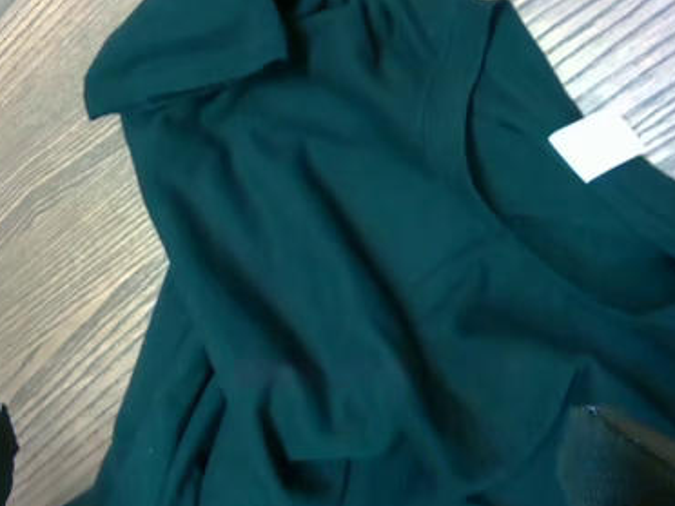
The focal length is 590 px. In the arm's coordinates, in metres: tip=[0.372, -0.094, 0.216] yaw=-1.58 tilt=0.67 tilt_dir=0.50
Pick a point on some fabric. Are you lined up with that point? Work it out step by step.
Fabric: pixel (423, 294)
Where the gripper would land if it went straight down: (447, 348)
Gap right in the image ≈ -0.011 m
Gap up in the image ≈ 0.027 m
Image right, in the arm's axes = (cos(yaw), sin(yaw)) = (cos(-1.58), sin(-1.58)) = (-0.009, -1.000)
Image up, in the arm's axes = (-sin(yaw), cos(yaw)) = (1.000, -0.009)
Move = gap right * image right + gap up * image up = -0.011 * (-0.009, -1.000) + 0.027 * (1.000, -0.009) = (0.027, 0.011) m
Goal = tip + move = (0.372, -0.094) + (0.027, 0.011) = (0.399, -0.083) m
Length of the move = sqrt(0.027^2 + 0.011^2) = 0.029 m
Lined up (within 0.02 m)? 0.029 >= 0.02, so no
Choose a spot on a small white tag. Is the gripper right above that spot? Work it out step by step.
Small white tag: pixel (596, 142)
Where the gripper would land if it went straight down: (447, 348)
Gap right in the image ≈ 0.074 m
Gap up in the image ≈ 0.101 m
Image right, in the arm's axes = (cos(yaw), sin(yaw)) = (cos(-1.58), sin(-1.58)) = (-0.009, -1.000)
Image up, in the arm's axes = (-sin(yaw), cos(yaw)) = (1.000, -0.009)
Move = gap right * image right + gap up * image up = 0.074 * (-0.009, -1.000) + 0.101 * (1.000, -0.009) = (0.100, -0.075) m
Goal = tip + move = (0.372, -0.094) + (0.100, -0.075) = (0.472, -0.169) m
Length of the move = sqrt(0.100^2 + (-0.075)^2) = 0.125 m
Lined up (within 0.02 m)? 0.125 >= 0.02, so no
